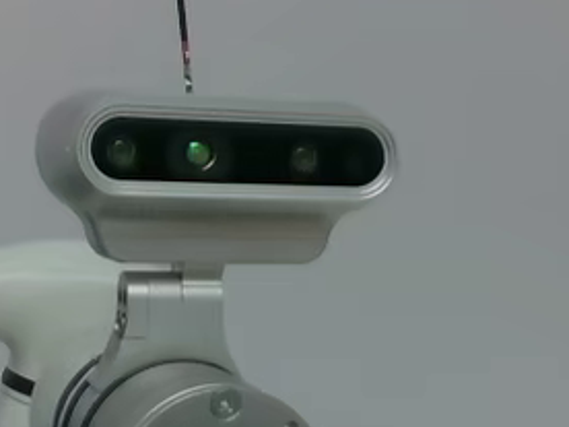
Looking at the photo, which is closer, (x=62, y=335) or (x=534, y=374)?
(x=62, y=335)

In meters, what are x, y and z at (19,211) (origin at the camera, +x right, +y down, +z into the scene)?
(-0.164, -0.001, 0.771)

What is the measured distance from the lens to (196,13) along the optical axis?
30.33 inches

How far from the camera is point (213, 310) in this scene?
0.344 m

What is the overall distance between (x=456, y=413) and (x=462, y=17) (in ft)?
0.865

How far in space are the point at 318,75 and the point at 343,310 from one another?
154 mm

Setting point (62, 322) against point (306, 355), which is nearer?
point (62, 322)

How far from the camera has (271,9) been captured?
776mm

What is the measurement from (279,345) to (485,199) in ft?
0.539

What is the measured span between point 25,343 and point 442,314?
0.415 meters

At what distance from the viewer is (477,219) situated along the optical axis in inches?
32.30

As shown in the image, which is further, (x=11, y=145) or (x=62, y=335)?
(x=11, y=145)

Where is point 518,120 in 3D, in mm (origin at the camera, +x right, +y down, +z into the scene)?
(148, -58, 810)

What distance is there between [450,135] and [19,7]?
27.7 cm

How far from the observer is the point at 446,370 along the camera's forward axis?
0.843m

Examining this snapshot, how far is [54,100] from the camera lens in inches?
30.08

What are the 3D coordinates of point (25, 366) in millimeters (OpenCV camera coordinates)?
(-99, 58, 471)

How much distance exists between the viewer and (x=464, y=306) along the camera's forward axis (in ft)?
2.735

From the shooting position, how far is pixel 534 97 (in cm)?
80.8

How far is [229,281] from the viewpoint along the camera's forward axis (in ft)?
2.641

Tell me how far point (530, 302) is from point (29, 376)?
17.83 inches
